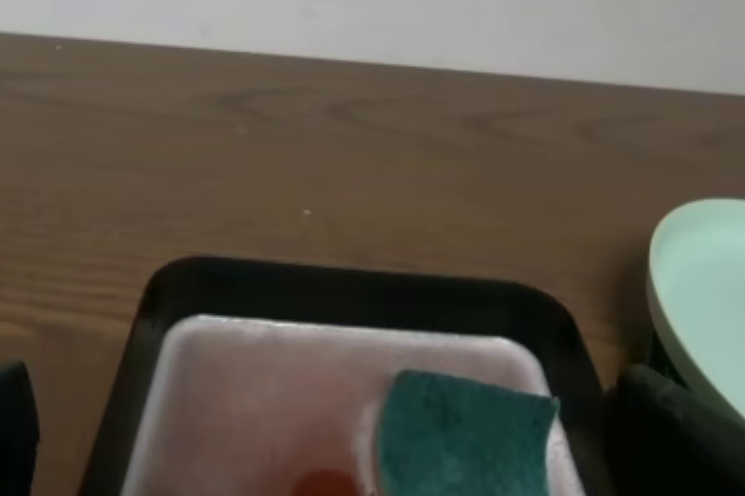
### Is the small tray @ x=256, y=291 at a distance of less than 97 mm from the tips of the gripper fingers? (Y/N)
N.

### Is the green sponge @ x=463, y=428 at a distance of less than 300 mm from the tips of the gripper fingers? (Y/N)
Y.

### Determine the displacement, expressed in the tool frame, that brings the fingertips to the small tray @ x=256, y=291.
Left by 31 mm, down by 125 mm and forward by 191 mm.

